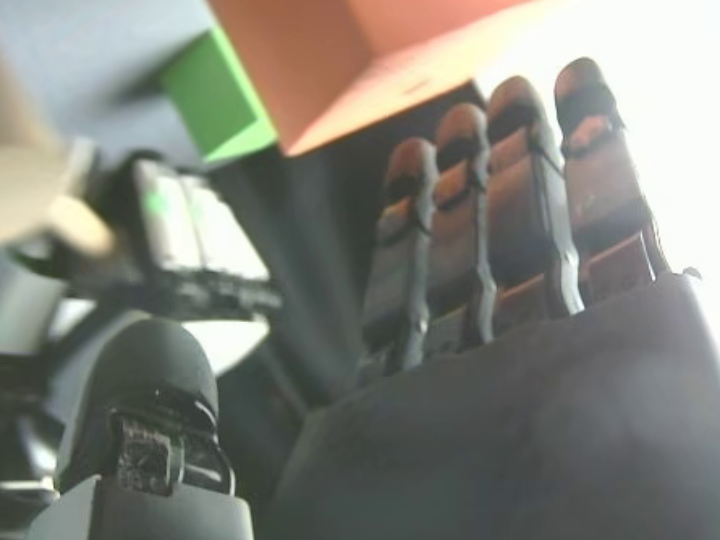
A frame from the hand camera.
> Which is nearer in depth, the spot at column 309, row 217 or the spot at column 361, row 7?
The spot at column 361, row 7.
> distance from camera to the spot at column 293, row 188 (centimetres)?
84.9 centimeters.
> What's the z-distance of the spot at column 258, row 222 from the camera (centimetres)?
85.3 centimeters.
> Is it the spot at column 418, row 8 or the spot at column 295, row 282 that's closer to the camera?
The spot at column 418, row 8.
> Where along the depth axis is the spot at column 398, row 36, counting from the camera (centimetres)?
14.4 centimeters.
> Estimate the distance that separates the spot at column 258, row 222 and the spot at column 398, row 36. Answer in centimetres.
72.8 centimeters.
